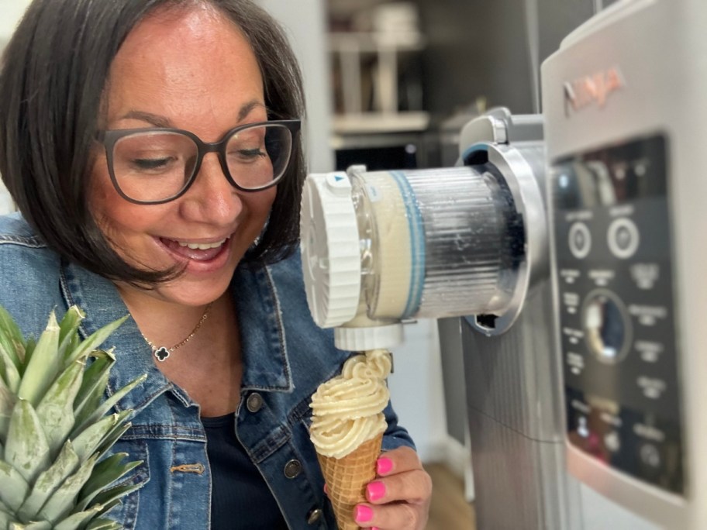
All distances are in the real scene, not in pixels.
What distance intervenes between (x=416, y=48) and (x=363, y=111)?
42 cm

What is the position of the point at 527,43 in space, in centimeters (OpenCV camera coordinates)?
(50, -63, 178)

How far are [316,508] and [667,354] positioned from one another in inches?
25.3

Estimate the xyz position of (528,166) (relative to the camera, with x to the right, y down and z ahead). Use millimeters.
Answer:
(134, -75, 475)

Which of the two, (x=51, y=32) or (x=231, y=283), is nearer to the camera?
(x=51, y=32)

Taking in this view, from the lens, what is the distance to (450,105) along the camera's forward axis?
2645 mm

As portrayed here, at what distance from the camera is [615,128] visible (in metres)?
0.33

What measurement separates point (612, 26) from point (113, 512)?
68 cm

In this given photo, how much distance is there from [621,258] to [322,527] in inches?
25.8

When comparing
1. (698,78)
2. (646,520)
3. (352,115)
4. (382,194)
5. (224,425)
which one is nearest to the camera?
(698,78)

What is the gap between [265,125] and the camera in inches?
28.9

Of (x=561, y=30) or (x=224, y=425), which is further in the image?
(x=224, y=425)

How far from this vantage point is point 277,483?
33.1 inches

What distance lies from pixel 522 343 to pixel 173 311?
554mm

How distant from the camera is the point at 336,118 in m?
2.60

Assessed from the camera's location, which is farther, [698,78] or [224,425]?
[224,425]

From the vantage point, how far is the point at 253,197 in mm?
793

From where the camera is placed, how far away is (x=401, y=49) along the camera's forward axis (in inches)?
111

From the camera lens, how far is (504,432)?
1.77ft

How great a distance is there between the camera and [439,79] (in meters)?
2.74

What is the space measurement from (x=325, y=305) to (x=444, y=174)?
14 centimetres

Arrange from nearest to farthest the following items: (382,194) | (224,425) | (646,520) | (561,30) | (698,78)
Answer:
(698,78), (646,520), (382,194), (561,30), (224,425)

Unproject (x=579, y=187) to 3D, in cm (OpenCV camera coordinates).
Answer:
(13, -5, 36)
